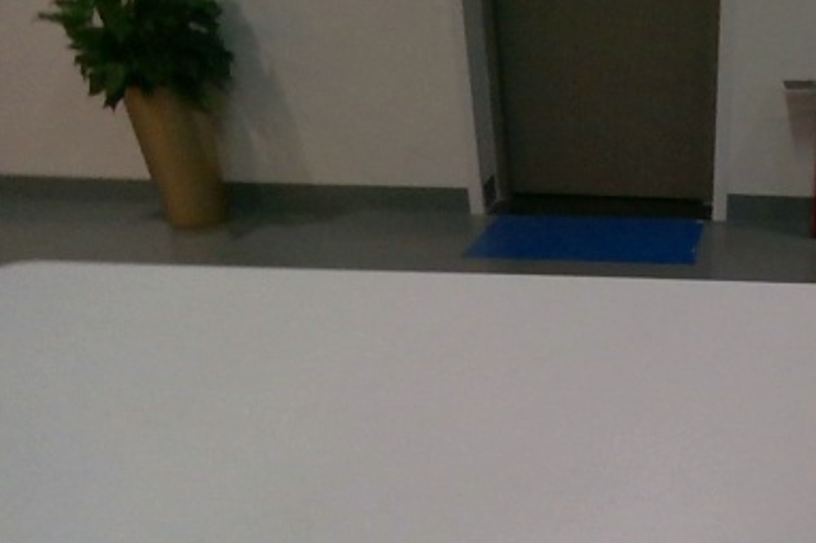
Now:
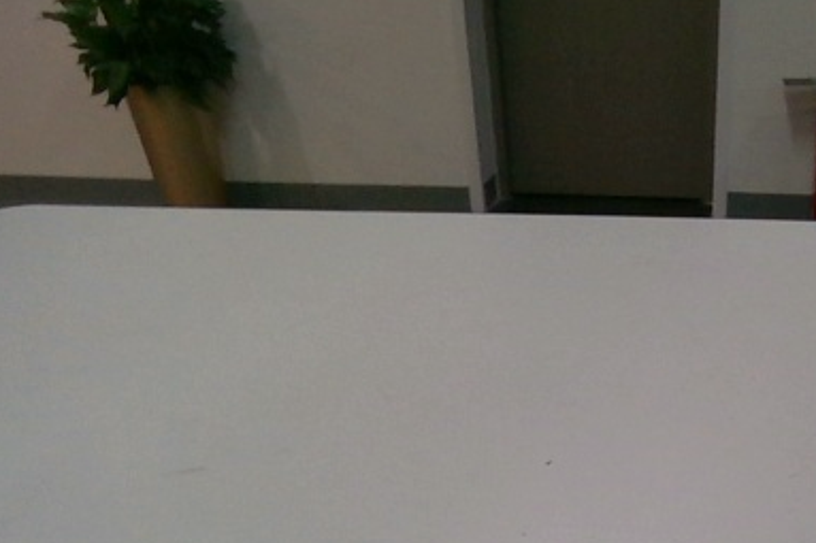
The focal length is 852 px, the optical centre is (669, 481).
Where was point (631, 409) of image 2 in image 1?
[630, 527]
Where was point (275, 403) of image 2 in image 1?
[277, 517]
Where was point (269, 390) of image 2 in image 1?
[270, 501]
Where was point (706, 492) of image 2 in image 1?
out of view
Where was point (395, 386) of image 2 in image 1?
[395, 496]
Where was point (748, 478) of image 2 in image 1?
out of view
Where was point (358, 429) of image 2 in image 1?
out of view
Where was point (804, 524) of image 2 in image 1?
out of view
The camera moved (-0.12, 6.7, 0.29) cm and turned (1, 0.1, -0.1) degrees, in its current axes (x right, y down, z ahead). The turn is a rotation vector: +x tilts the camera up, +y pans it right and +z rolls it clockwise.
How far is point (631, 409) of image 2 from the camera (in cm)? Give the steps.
In image 1: (630, 527)
Lens distortion: small
Corrected for the turn = (630, 527) rotated by (-1, -0.1, 0.1) degrees = (628, 542)
Shift in y = 542 - 409 = 133 px
Pixels from centre = 542 - 481 = 61 px
Depth = (focal length * move down - pixels from centre * move ahead) / shift = (852 * 6.7 - 61 * 0.29) / 133 = (5708.4 - 17.69) / 133 = 5690.71 / 133 = 42.8 cm
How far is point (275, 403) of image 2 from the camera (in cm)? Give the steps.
In image 1: (277, 517)
Lens distortion: small
Corrected for the turn = (277, 517) rotated by (-1, -0.1, 0.1) degrees = (275, 531)
Shift in y = 531 - 403 = 128 px
Pixels from centre = 531 - 481 = 50 px
Depth = (focal length * move down - pixels from centre * move ahead) / shift = (852 * 6.7 - 50 * 0.29) / 128 = (5708.4 - 14.5) / 128 = 5693.9 / 128 = 44.5 cm
